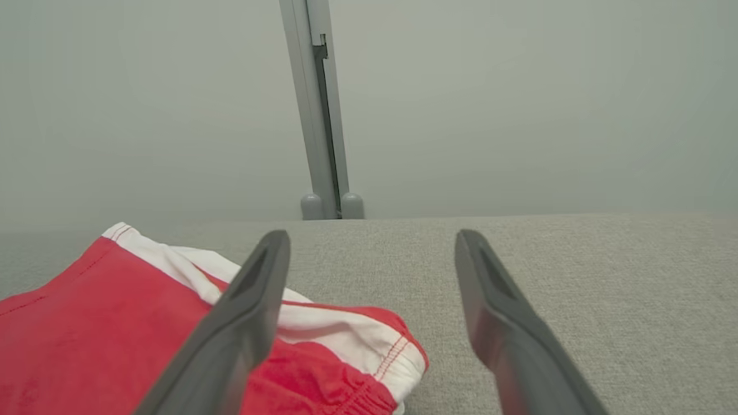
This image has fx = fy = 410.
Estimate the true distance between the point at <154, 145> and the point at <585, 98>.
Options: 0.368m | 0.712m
0.712m
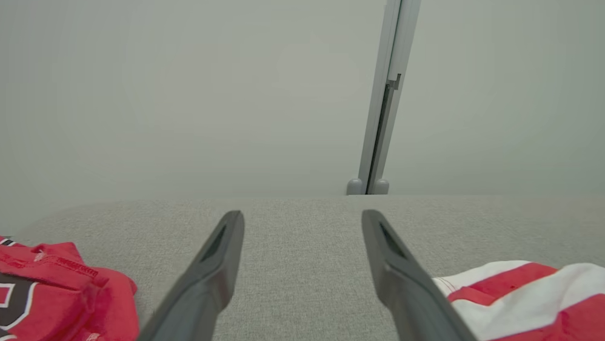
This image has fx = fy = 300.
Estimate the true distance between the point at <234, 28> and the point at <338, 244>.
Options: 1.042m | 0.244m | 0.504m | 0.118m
0.504m
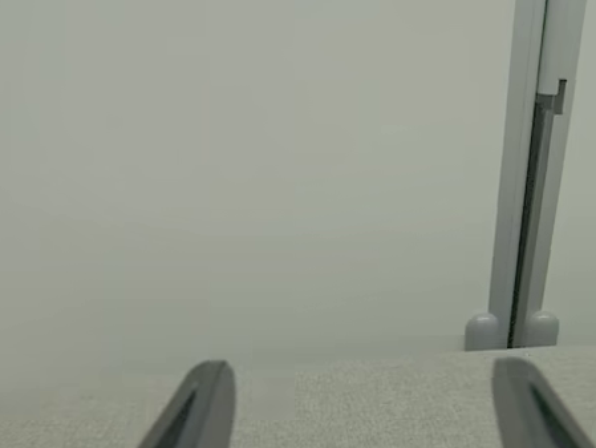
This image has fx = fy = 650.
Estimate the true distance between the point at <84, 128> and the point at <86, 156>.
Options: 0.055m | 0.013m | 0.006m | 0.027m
0.027m
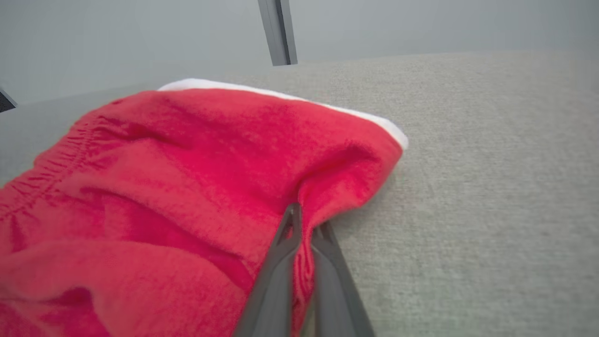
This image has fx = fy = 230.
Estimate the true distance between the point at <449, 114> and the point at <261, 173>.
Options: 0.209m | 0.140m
0.140m
